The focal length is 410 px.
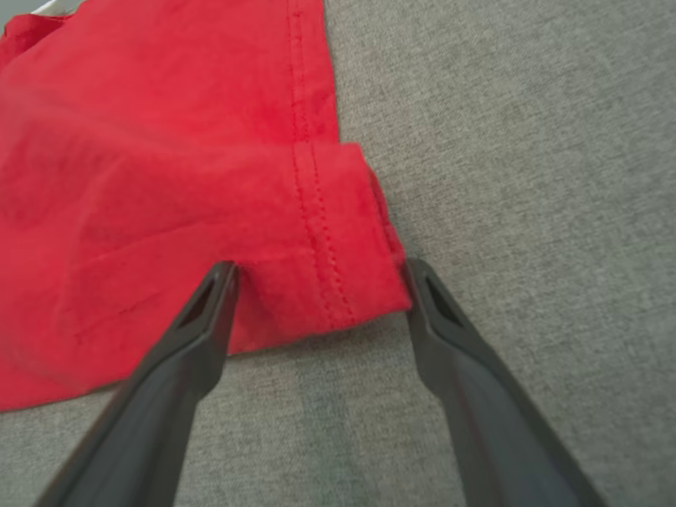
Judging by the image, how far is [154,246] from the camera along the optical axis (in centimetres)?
12.7

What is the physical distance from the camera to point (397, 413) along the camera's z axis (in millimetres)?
113

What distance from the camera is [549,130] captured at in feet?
0.409

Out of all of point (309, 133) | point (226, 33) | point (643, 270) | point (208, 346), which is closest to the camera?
point (208, 346)

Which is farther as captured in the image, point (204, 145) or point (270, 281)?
point (204, 145)

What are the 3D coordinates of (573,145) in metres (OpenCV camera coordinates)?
(0.067, -0.031, 0.121)

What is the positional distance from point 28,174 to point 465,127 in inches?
7.27

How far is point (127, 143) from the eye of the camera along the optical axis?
0.142 metres

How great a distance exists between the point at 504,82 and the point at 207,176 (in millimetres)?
99

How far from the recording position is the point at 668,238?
0.350 ft

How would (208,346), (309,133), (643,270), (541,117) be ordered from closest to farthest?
(208,346), (643,270), (541,117), (309,133)

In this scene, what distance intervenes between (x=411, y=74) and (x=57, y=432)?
186 mm

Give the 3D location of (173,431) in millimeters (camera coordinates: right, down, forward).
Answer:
(-28, 31, 70)

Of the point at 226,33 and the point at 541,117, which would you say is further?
the point at 226,33

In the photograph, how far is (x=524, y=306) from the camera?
0.112 metres

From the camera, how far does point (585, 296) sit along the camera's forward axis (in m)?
0.108

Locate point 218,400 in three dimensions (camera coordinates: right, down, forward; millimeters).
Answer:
(-38, 47, 130)

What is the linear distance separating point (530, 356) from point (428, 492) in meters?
0.042

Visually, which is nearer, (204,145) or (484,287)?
(484,287)

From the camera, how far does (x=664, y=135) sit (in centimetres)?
11.4

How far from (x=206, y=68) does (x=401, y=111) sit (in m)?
0.095

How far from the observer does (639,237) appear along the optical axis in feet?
0.357

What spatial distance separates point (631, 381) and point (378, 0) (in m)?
0.160
